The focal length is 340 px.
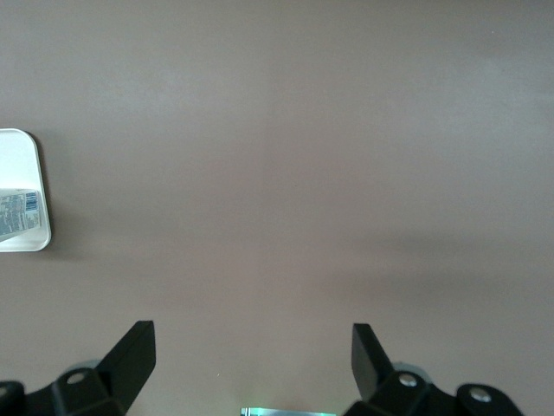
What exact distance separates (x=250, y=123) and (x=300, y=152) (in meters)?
0.099

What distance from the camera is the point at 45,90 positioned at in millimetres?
570

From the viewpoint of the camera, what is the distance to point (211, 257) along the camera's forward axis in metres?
0.618

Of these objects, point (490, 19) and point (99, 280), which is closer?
point (490, 19)

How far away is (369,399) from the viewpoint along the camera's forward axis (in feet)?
0.309

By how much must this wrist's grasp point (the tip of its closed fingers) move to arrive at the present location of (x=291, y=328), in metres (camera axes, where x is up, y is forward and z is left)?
(-0.169, 0.477, -0.034)

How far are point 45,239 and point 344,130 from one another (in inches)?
22.61

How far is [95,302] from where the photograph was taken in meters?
0.642

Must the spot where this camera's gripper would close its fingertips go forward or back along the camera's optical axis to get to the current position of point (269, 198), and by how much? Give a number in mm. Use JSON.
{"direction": "forward", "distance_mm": 431}

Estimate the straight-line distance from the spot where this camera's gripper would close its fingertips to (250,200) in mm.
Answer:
441

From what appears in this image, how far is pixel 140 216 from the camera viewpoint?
0.607 meters

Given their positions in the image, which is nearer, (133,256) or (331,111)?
(331,111)

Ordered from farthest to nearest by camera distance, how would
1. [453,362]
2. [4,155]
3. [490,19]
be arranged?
[453,362]
[4,155]
[490,19]

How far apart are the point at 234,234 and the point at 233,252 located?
0.113 feet

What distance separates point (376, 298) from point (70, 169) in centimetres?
60.5

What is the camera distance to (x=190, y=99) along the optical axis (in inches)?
22.30

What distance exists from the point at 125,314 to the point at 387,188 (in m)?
0.545

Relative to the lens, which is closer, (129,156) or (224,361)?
(129,156)

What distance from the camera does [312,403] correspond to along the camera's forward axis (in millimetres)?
670

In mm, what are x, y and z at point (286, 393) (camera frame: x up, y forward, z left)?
(-368, 667, -14)

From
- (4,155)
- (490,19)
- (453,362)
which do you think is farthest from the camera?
(453,362)

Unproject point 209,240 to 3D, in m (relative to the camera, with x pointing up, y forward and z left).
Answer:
(-0.057, 0.612, 0.126)

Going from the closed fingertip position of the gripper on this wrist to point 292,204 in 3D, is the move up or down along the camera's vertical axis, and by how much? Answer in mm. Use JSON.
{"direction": "up", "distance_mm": 67}

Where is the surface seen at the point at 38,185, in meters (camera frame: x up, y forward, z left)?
(0.044, 0.595, 0.431)

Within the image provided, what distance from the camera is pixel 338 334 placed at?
0.640m

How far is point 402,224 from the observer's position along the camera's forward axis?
0.596 meters

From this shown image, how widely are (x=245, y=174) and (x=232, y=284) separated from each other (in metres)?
0.207
